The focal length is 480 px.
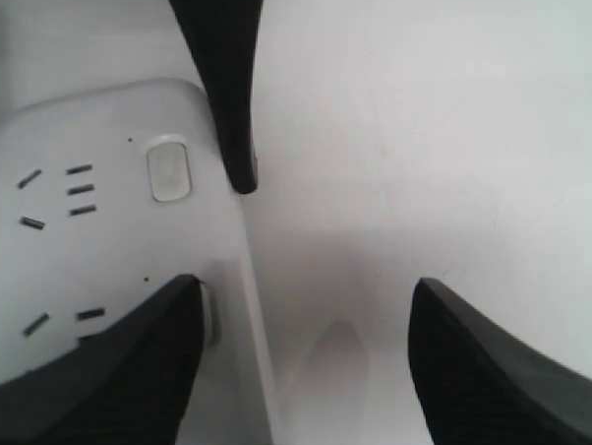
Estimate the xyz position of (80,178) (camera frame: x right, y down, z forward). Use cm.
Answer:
(-6.3, -1.3, 14.2)

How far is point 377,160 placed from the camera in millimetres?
167

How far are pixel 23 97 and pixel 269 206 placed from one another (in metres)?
0.101

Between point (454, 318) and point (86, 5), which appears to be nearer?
point (454, 318)

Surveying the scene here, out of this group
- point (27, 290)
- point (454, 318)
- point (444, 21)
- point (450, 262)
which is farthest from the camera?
point (444, 21)

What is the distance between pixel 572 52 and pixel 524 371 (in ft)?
0.472

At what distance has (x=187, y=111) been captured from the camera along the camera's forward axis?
146 millimetres

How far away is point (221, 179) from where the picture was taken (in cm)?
14.1

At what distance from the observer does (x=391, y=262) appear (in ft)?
0.518

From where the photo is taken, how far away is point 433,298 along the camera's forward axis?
105 mm

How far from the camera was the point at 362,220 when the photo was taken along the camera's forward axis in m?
0.162

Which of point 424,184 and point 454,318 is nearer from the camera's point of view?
point 454,318

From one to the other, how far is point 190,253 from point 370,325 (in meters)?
0.060

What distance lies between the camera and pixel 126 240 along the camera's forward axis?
136mm

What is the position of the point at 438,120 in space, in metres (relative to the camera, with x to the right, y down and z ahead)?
(0.050, -0.036, 0.170)

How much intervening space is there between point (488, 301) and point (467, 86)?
7.6 centimetres

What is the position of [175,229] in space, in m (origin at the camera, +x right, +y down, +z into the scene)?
(-0.034, 0.002, 0.137)

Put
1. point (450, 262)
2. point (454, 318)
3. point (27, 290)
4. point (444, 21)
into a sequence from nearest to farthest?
point (454, 318), point (27, 290), point (450, 262), point (444, 21)

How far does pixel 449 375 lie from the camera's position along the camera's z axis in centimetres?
9.6

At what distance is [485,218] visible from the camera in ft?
0.526

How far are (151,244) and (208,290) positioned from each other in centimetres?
2.1

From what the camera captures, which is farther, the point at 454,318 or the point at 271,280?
the point at 271,280

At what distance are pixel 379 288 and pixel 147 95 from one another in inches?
3.70
